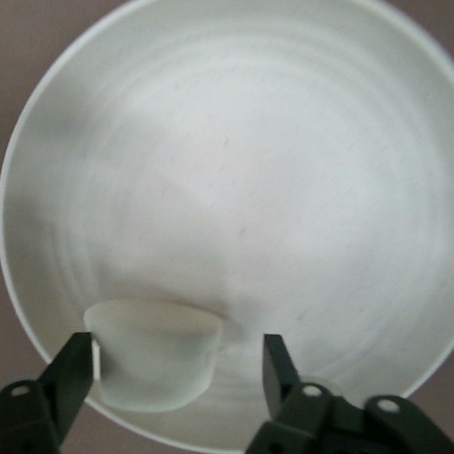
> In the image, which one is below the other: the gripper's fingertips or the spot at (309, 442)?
the spot at (309, 442)
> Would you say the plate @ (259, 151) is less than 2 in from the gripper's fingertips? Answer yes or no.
no
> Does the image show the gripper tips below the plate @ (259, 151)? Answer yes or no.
yes
